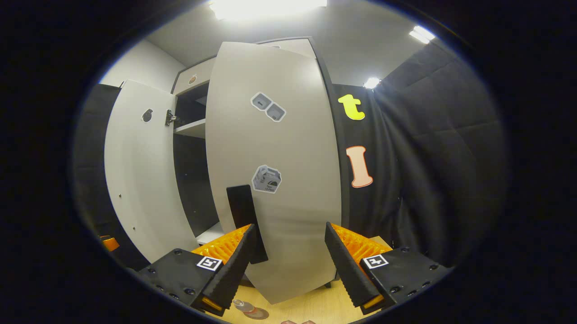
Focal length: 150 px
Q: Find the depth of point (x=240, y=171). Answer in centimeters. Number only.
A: 28.7
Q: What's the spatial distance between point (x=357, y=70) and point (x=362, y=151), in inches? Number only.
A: 44.7
